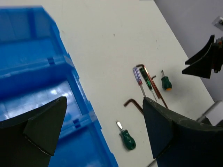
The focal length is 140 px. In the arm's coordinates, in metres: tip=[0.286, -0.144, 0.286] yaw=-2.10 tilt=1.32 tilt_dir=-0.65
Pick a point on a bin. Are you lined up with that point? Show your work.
Bin: at (35, 69)
Where the gripper would land if lowered vertically: (73, 120)
Offset right in the image ≈ -0.091 m
Offset up in the image ≈ 0.101 m
Image right, in the arm's axes = (cos(yaw), sin(yaw)) = (cos(-2.10), sin(-2.10)) = (-0.505, -0.863)
Image up, in the arm's axes = (-sin(yaw), cos(yaw)) = (0.863, -0.505)
Move = offset right × image right + offset up × image up = -0.091 × (-0.505, -0.863) + 0.101 × (0.863, -0.505) = (0.133, 0.028) m
Target = tip + move = (0.286, -0.144) + (0.133, 0.028) = (0.419, -0.116) m
Length of the move = √(0.133² + 0.028²) = 0.136 m
Lined up (within 0.02 m)? 0.136 ≥ 0.02, so no
